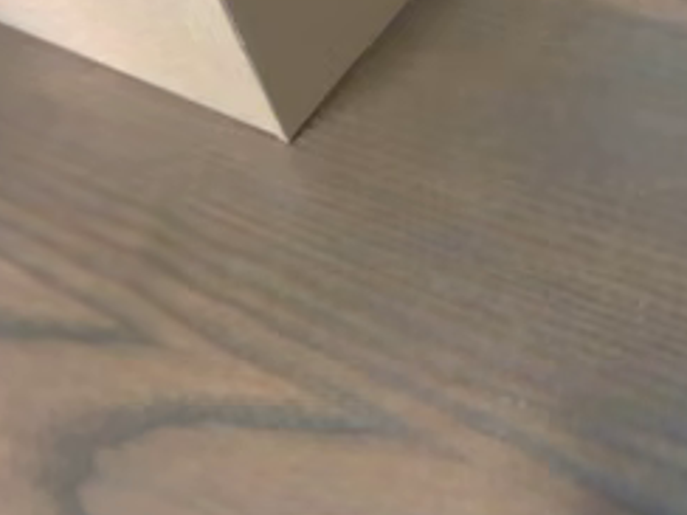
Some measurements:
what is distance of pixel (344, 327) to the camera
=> 11.3 in.
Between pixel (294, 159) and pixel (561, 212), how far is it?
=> 3.8 in.
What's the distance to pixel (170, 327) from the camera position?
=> 11.9 in.
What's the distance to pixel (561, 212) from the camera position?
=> 11.4 in.
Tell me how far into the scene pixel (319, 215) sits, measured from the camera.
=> 12.3 in.
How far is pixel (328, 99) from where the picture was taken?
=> 13.4 in.
